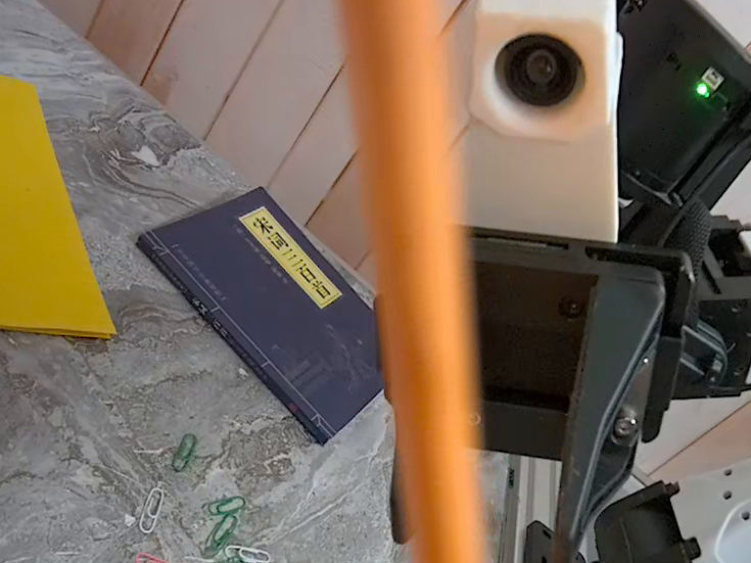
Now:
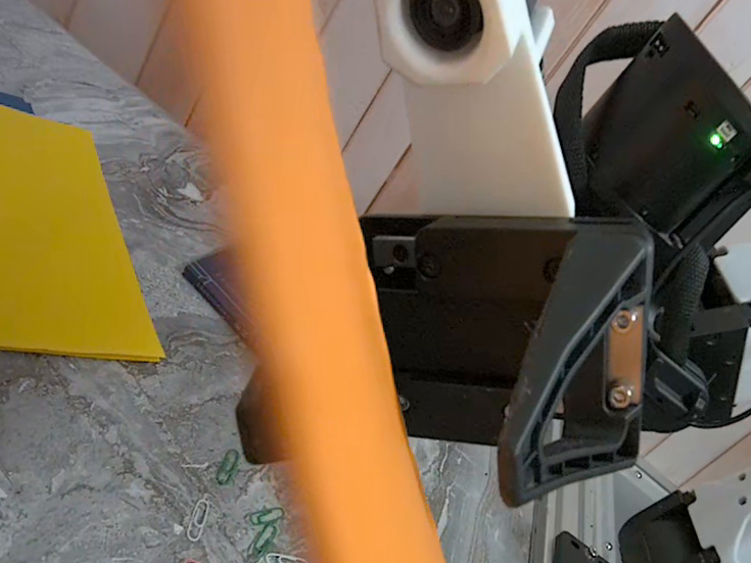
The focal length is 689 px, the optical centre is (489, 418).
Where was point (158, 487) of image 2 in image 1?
[108, 475]
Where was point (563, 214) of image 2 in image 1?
moved
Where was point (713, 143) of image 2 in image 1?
moved
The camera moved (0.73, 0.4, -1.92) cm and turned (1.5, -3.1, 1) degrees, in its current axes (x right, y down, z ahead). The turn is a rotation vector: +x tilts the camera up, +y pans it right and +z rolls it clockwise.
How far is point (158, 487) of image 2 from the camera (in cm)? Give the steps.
Match in image 1: (108, 475)
Lens distortion: small
With the camera's turn undone = (108, 475) rotated by (-1.5, 3.1, -1) degrees = (156, 498)
Parallax in y = 498 - 487 = 11 px
Pixels from centre = 498 - 418 = 80 px
Depth = (focal length × move down - pixels from centre × move ahead) / parallax = (689 × 0.4 - 80 × (-1.92)) / 11 = (275.6 - (-153.6)) / 11 = 429.2 / 11 = 39.0 cm
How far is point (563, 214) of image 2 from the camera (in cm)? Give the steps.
Match in image 1: it moved, so can't triangulate
Depth by eye ≈ 19.8 cm
